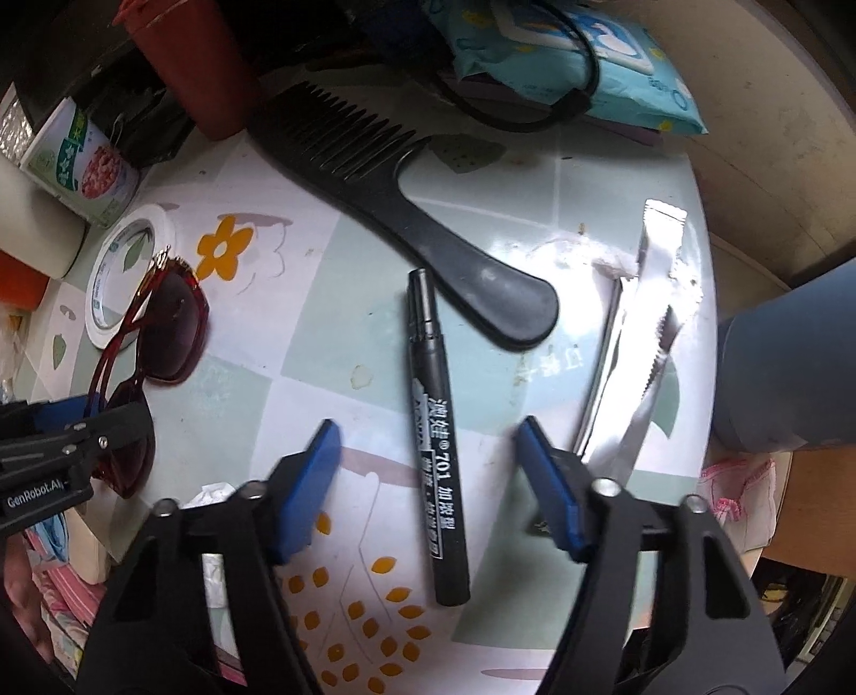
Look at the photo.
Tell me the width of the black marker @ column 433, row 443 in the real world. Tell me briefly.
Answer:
Something like 14 mm.
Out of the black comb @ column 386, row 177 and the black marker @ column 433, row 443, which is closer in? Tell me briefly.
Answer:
The black marker is closer to the camera.
